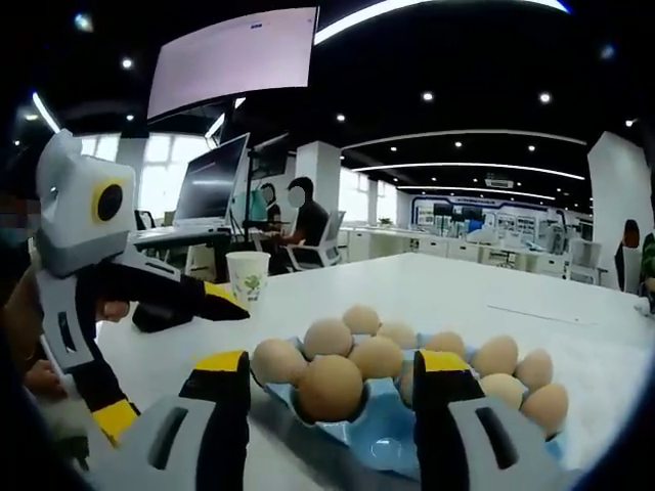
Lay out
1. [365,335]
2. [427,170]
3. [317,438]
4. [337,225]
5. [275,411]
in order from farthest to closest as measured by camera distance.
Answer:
1. [427,170]
2. [337,225]
3. [365,335]
4. [275,411]
5. [317,438]

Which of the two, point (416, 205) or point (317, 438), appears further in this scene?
point (416, 205)

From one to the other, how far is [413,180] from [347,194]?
1.915 meters

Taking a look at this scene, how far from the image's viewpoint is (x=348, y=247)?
3484mm

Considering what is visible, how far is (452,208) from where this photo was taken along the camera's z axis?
4944 millimetres

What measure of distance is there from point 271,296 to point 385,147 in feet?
16.849

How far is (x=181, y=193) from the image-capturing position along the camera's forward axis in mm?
605

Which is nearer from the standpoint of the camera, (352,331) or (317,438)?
(317,438)

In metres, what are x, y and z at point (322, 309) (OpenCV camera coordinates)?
(-0.013, 0.091, 0.343)

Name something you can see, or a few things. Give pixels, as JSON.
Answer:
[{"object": "blue egg tray", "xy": [384, 450]}]

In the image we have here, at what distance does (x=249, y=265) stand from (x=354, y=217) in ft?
17.866

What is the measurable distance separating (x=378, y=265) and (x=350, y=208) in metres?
5.033

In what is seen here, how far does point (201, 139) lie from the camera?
3425 millimetres

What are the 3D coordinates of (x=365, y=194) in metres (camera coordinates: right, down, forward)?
(0.928, -1.569, 5.582)

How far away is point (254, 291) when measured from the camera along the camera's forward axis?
31.7cm

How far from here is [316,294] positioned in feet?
1.371

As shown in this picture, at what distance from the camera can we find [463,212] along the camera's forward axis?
15.691ft

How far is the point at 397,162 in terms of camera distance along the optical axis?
5078 mm
